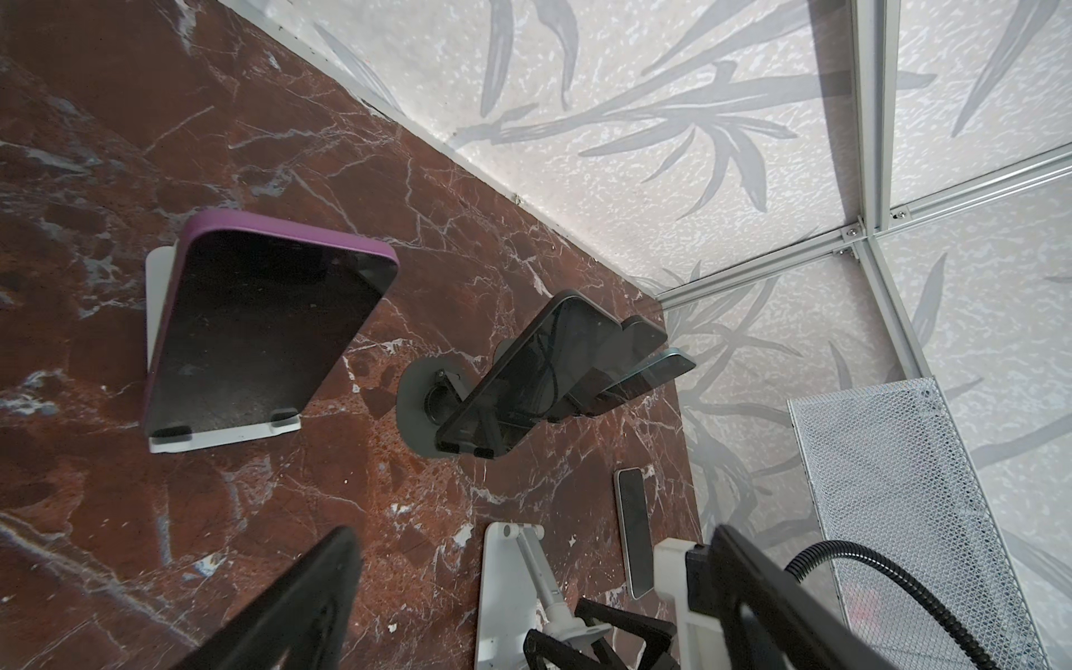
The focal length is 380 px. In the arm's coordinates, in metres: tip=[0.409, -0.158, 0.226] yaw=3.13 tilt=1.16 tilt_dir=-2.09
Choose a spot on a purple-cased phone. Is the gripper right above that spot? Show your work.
Purple-cased phone: at (261, 324)
Spot straight below the gripper: (255, 543)
Gap right in the picture: about -0.050 m
Gap up in the picture: about 0.075 m
Picture right, in the arm's axes = (cos(yaw), sin(yaw)) = (cos(3.13), sin(3.13)) = (-1.000, 0.012)
Picture up, in the arm's axes = (-sin(yaw), cos(yaw)) = (-0.012, -1.000)
Move = gap right * picture right + gap up * picture up = -0.050 * (-1.000, 0.012) + 0.075 * (-0.012, -1.000) = (0.049, -0.076) m
Target = tip + move = (0.409, -0.158) + (0.049, -0.076) = (0.458, -0.234) m
Length of the move = sqrt(0.049^2 + (-0.076)^2) = 0.090 m
Lined up (within 0.02 m)? 0.090 >= 0.02, so no
